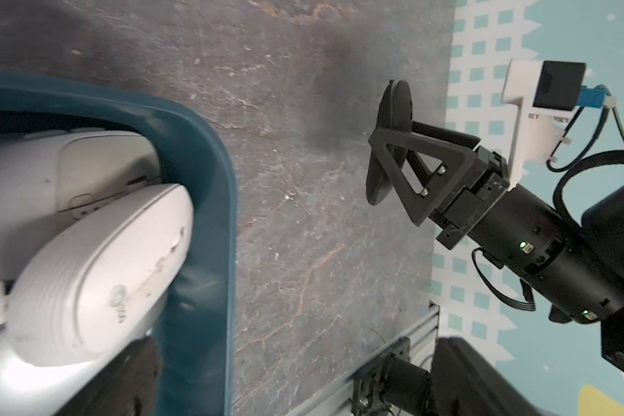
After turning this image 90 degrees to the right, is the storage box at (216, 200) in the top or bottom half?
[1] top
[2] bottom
[1] top
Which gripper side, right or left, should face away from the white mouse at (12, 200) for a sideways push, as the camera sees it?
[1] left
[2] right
[2] right
